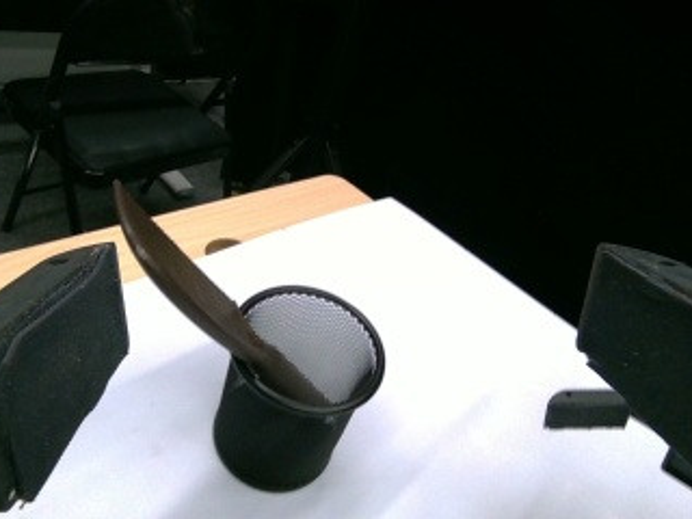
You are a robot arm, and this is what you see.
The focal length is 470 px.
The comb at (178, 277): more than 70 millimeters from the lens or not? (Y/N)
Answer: Y
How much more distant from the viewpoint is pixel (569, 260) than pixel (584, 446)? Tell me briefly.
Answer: by 754 millimeters
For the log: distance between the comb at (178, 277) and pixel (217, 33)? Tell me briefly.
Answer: My estimate is 1015 millimeters.
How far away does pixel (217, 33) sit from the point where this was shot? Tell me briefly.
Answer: Estimated at 1027 millimeters.
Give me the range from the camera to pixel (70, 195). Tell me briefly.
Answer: The camera is 917 millimeters from pixel (70, 195).
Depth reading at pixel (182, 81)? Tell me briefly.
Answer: Maybe 2118 millimeters.
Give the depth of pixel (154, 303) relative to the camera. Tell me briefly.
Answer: Its depth is about 378 millimeters.
